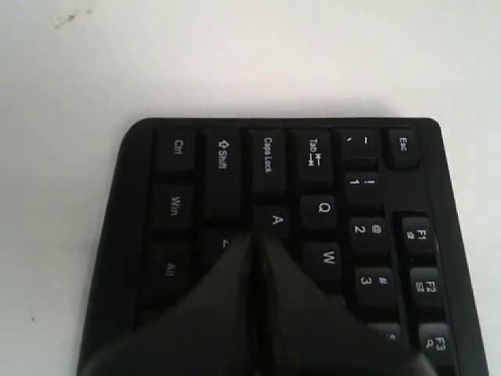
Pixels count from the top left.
sideways move to the keyboard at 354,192: right: 41 mm
lateral move to align with the key at 223,170: left: 12 mm
EE vertical move in image to aim at the keyboard: up
gripper-frame vertical shift to the key at 223,170: up: 19 mm
end effector to the key at 223,170 axial: 47 mm
